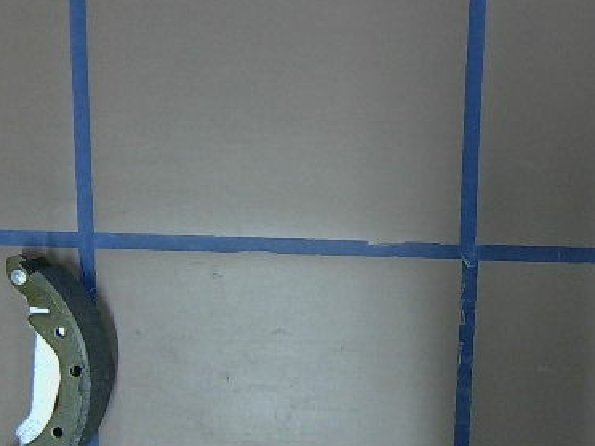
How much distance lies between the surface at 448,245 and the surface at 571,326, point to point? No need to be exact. 0.09 metres
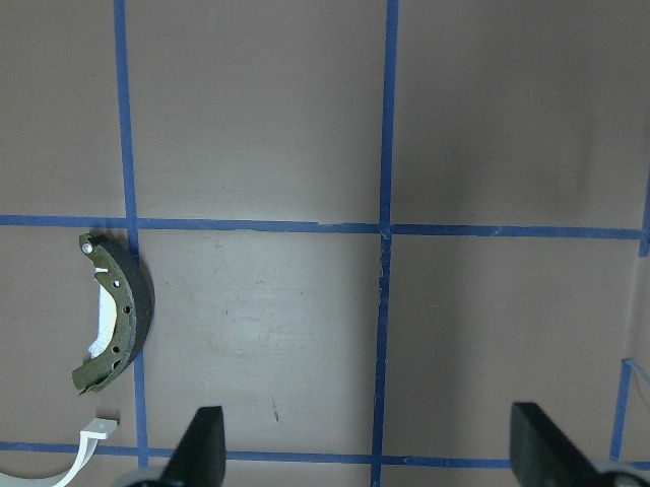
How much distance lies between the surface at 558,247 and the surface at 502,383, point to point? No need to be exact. 0.14 metres
